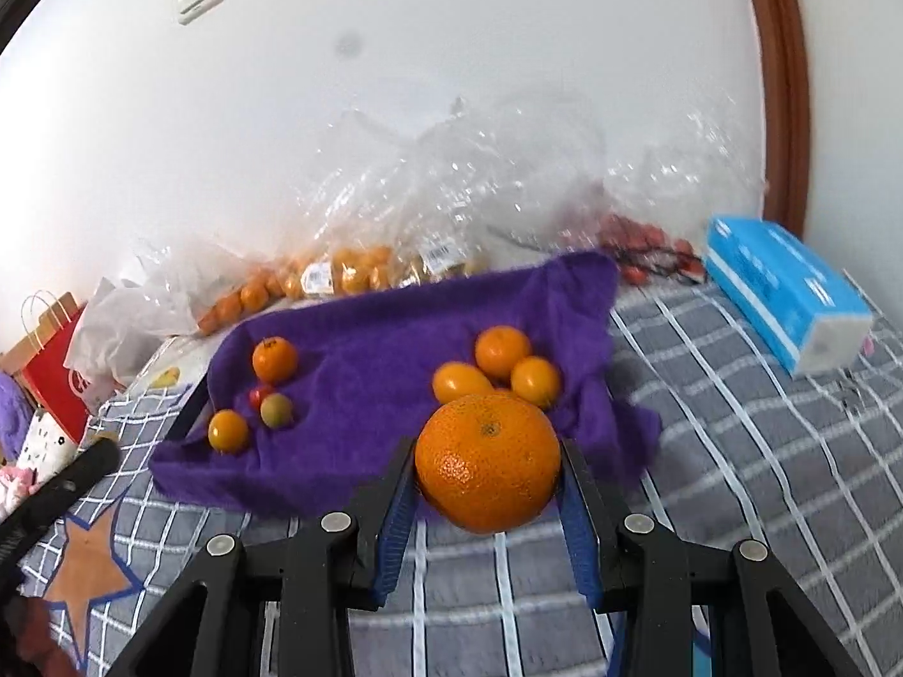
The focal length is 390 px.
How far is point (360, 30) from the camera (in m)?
0.348
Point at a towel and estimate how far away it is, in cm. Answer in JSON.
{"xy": [371, 353], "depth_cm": 33.2}
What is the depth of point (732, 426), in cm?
20.1
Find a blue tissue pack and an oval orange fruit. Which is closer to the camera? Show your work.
Blue tissue pack: pixel (811, 318), depth ≈ 18.9 cm
Oval orange fruit: pixel (488, 456), depth ≈ 9.7 cm
Compare the depths: 9.7 < 18.9
Closer to the camera: oval orange fruit
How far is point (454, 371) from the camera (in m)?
0.251
